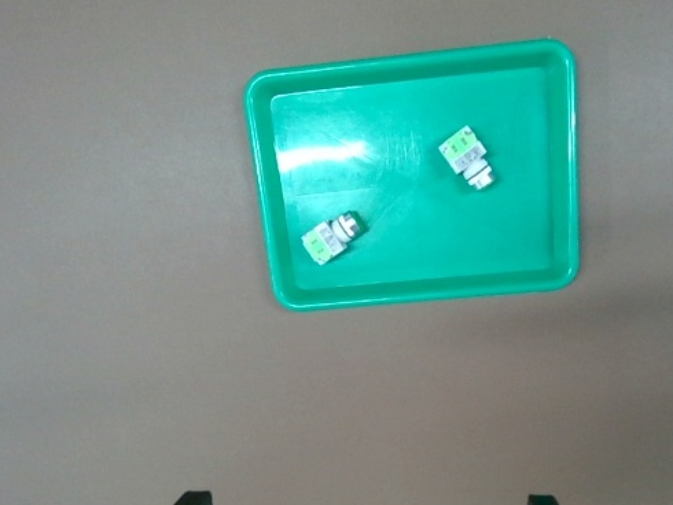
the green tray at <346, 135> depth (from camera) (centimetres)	57.2
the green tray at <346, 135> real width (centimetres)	33.3
